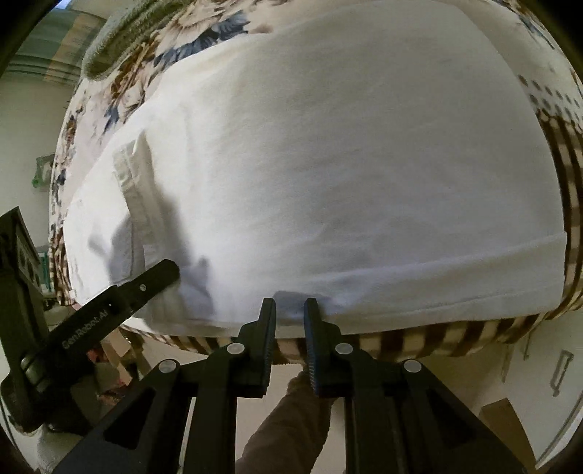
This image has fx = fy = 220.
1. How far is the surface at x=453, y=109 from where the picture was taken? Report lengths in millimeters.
68
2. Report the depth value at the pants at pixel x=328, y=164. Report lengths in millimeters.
100
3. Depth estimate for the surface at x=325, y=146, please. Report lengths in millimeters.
98
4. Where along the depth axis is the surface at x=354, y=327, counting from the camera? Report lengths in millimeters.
107
